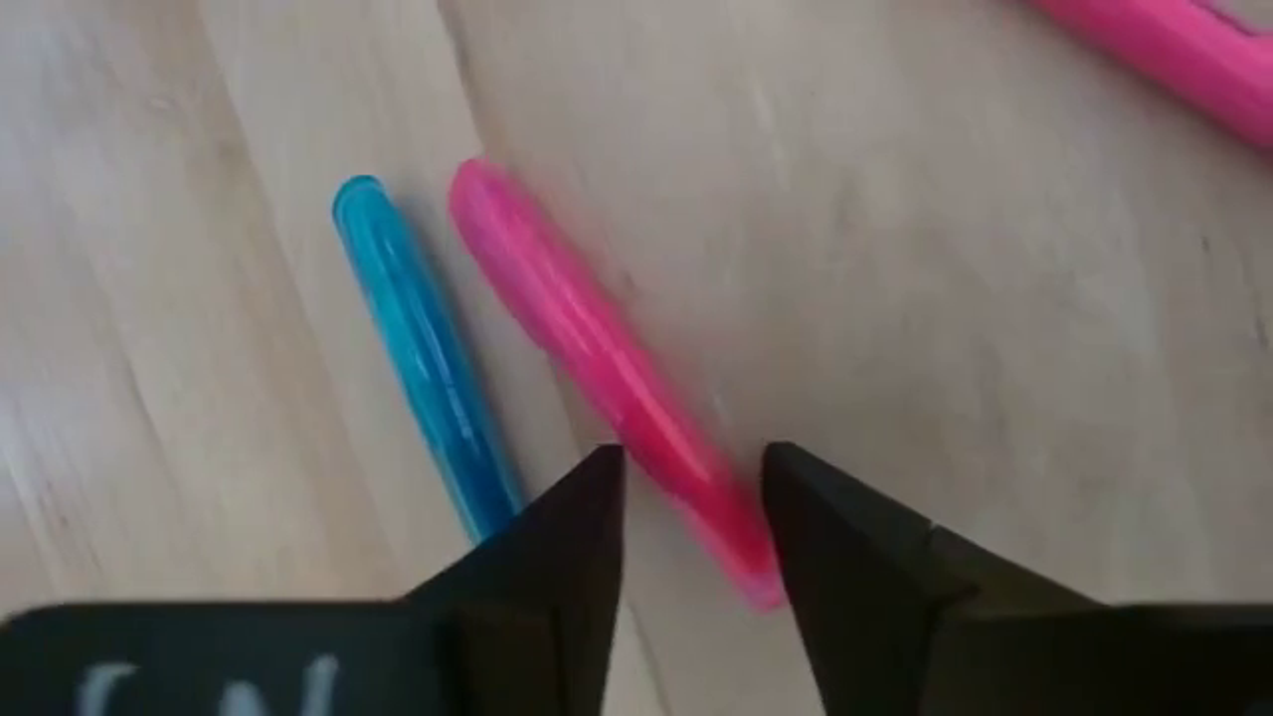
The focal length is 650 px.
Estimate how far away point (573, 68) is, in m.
0.099
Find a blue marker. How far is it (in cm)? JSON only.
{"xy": [404, 295], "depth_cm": 10.5}
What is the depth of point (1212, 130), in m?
0.081
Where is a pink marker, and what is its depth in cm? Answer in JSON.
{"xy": [545, 287], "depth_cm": 9.7}
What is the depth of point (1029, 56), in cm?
8.5
